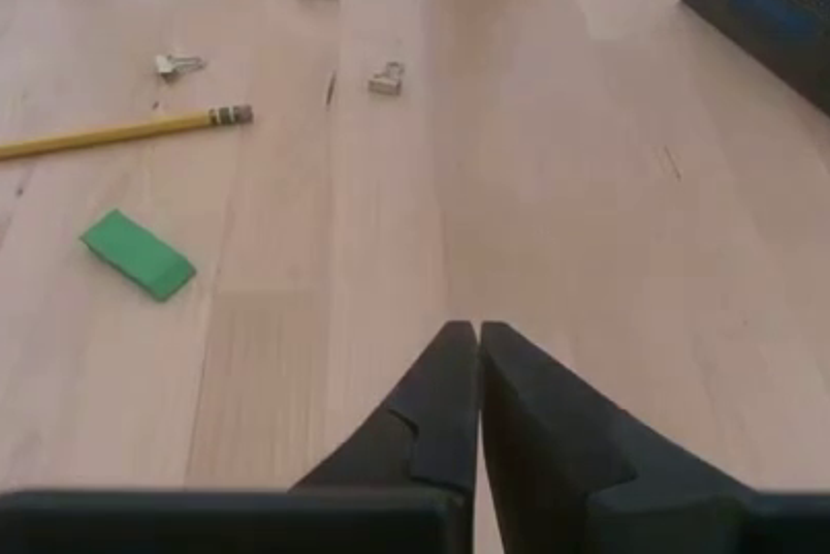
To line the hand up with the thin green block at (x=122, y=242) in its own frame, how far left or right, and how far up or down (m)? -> Left: 0.134 metres, then down: 0.041 metres.
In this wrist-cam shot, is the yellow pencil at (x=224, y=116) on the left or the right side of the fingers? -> Left.
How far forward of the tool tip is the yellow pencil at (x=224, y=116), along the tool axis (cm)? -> 23.7 centimetres.
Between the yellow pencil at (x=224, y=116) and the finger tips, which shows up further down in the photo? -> The finger tips.
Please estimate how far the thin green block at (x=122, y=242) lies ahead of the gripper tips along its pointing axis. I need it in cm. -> 16.7 centimetres.
